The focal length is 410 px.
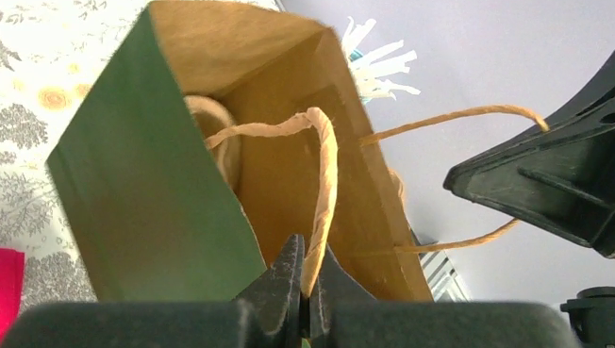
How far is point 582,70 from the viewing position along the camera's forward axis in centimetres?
64.2

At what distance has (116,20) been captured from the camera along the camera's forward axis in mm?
653

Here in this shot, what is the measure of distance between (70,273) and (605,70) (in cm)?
55.3

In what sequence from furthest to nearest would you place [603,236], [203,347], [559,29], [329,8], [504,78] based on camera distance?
[329,8] > [504,78] > [559,29] > [603,236] > [203,347]

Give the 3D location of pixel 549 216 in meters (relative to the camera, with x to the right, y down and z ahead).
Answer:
(0.129, 0.023, 0.212)

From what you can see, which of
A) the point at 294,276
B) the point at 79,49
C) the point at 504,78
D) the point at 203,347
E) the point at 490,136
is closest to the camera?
the point at 203,347

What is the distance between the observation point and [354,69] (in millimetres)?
670

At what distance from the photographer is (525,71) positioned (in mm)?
695

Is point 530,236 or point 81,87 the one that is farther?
point 530,236

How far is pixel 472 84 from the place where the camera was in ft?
2.499

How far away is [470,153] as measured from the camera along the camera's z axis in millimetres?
813

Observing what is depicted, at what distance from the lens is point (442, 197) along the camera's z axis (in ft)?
2.912

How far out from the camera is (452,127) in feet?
2.681

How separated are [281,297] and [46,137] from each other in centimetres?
56.0

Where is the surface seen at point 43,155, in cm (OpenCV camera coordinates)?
(-33.7, -2.4, 52.1)

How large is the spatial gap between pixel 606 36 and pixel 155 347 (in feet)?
2.542

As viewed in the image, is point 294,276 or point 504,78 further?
point 504,78

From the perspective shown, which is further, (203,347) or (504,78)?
(504,78)

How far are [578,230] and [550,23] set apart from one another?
576 mm

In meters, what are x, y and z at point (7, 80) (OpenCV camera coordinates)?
(-0.386, -0.120, 0.527)

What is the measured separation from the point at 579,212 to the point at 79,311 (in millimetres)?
239

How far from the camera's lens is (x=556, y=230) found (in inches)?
8.12

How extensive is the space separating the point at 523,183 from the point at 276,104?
6.15 inches
